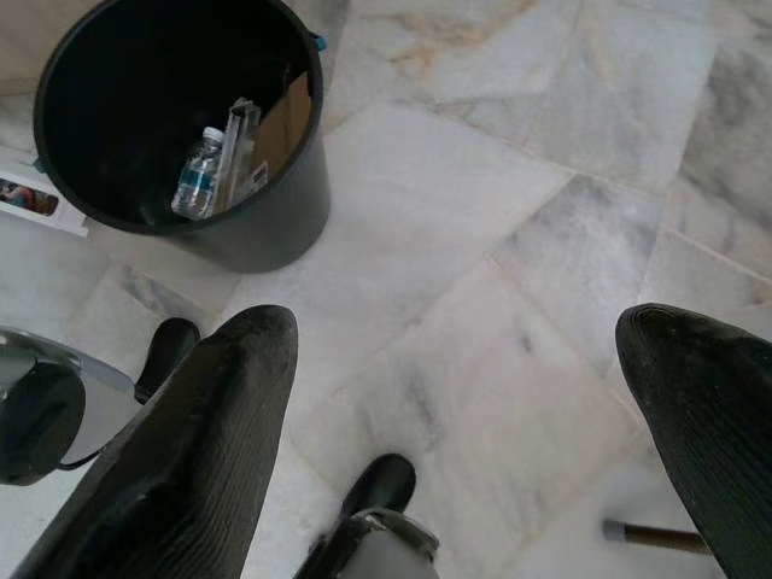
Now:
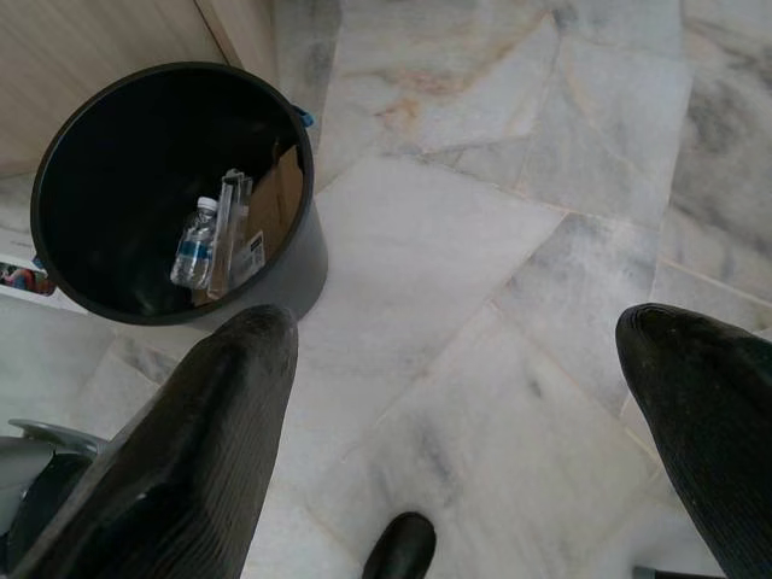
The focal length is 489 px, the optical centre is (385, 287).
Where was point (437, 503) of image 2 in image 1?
[419, 447]
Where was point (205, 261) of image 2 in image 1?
[207, 192]
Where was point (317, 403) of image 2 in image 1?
[310, 342]
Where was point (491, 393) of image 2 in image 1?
[482, 345]
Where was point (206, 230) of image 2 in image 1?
[211, 161]
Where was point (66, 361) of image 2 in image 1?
[63, 282]
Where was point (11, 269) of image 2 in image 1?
[12, 186]
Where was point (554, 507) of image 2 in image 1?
[533, 458]
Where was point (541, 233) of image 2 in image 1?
[546, 192]
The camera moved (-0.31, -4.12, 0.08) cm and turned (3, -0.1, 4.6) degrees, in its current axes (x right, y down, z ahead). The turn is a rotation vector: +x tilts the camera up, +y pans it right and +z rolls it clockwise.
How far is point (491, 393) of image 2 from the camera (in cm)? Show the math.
In image 1: (482, 345)
Lens distortion: small
With the camera's turn undone = (482, 345) rotated by (-3, 0.1, -4.6) degrees = (489, 363)
Parallax in y = 363 - 393 = -30 px
Pixels from centre = 363 - 287 = 76 px
Depth = (focal length × move down - pixels from centre × move ahead) / parallax = (489 × (-4.12) - 76 × 0.08) / (-30) = (-2014.68 - 6.08) / (-30) = -2020.76 / (-30) = 67.4 cm
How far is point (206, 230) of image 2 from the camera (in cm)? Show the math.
In image 1: (211, 161)
Lens distortion: small
With the camera's turn undone = (211, 161) rotated by (-3, 0.1, -4.6) degrees = (205, 202)
Parallax in y = 202 - 230 = -28 px
Pixels from centre = 202 - 287 = -85 px
Depth = (focal length × move down - pixels from centre × move ahead) / parallax = (489 × (-4.12) - (-85) × 0.08) / (-28) = (-2014.68 - (-6.8)) / (-28) = -2007.88 / (-28) = 71.7 cm
